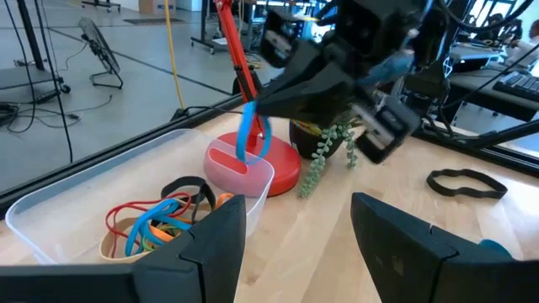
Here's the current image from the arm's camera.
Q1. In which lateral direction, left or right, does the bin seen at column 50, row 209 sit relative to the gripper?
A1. Left

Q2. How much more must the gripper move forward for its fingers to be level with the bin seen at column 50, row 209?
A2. 16.6 centimeters

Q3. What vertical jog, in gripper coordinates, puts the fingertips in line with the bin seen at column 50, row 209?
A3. 10.6 centimeters down

